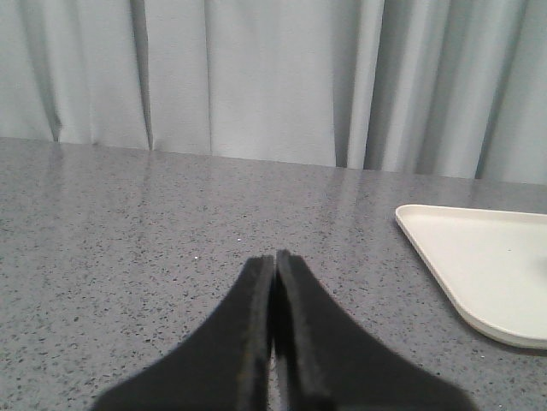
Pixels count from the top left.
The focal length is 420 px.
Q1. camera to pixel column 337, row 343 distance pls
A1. 6.9 centimetres

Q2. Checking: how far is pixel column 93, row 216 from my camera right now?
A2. 39.6 centimetres

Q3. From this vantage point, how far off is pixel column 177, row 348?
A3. 6.8 centimetres

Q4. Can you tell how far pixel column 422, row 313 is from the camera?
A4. 29.2 centimetres

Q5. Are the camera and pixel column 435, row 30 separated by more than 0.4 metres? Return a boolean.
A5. true

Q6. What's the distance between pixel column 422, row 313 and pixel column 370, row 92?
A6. 39.8 centimetres

